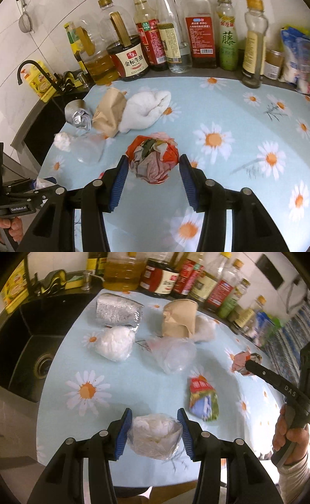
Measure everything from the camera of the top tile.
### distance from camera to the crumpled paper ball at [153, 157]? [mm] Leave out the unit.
99

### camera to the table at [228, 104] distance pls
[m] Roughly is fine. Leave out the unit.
0.22

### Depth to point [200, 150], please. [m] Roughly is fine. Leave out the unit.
0.18

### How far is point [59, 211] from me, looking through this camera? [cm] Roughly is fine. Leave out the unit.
4

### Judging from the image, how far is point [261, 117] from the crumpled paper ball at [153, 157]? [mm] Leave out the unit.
215

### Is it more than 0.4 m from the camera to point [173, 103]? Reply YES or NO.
NO

